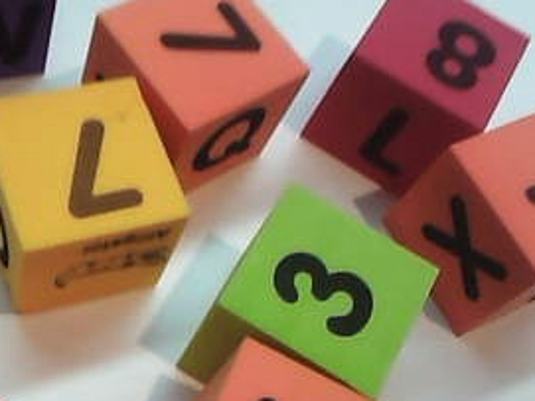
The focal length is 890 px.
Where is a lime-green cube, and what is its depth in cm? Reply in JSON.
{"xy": [318, 287], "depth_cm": 25.3}
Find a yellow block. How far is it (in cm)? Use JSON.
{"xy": [77, 188], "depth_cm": 25.1}
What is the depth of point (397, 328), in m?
0.253
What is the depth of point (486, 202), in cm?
27.9
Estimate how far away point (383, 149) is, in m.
0.321
